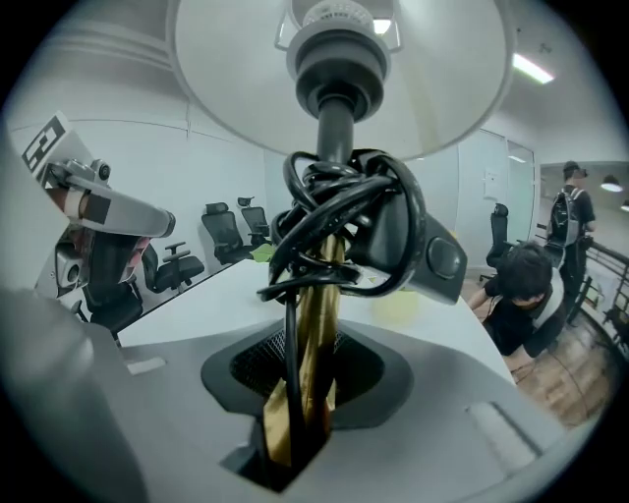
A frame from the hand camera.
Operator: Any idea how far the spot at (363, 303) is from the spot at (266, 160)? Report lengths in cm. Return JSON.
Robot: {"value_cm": 276.3}
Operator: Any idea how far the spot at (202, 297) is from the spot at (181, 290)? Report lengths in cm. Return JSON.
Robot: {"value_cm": 124.5}
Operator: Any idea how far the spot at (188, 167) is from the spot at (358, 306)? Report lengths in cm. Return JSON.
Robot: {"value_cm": 223.0}
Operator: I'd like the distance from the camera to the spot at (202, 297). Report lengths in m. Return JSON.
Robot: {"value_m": 0.379}
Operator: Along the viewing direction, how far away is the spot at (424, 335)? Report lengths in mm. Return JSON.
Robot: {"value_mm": 234}
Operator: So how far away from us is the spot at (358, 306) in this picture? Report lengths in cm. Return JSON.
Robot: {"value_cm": 34.5}
